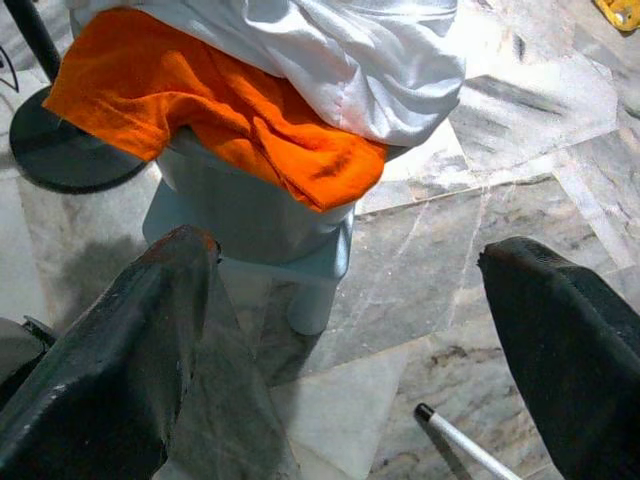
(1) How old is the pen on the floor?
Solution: Can't tell from the photo
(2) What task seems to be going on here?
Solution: The gripper seems to be handling laundry, perhaps moving clothes into or out of a container.
(3) What's the camera-distance offset of the point at (616, 163) beyond the point at (613, 375)?
Solution: About 43 in further away.
(4) As seen in the photo, which lies farther from the camera: the point at (388, 413) or the orange garment at (221, 110)?
Solution: I'd go with the point at (388, 413).
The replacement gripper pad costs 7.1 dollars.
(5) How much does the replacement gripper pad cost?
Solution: 7.1 dollars
(6) How far does the point at (447, 30) sit from the point at (293, 263)?
Solution: Best guess: 15 in.
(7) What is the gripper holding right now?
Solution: Nothing
(8) Which is nearest the camera out of the point at (580, 235) and the point at (293, 263)?
Solution: The point at (293, 263) is the nearer one.
